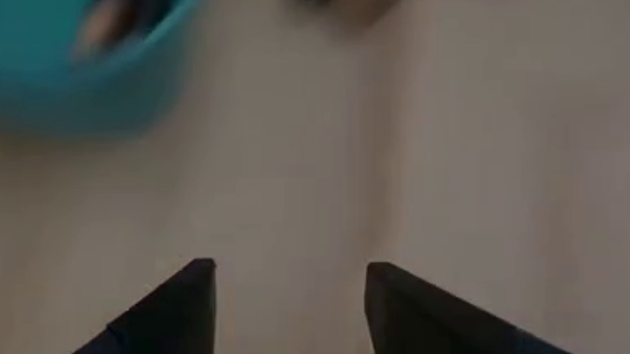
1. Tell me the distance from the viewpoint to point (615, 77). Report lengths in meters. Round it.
0.21m
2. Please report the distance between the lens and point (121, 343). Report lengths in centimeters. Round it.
7cm
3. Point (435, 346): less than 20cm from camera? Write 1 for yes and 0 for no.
1
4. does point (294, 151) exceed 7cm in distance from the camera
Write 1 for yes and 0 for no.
1
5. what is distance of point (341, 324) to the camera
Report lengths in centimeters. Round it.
16cm
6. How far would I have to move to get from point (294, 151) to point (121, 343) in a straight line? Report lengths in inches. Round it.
5in
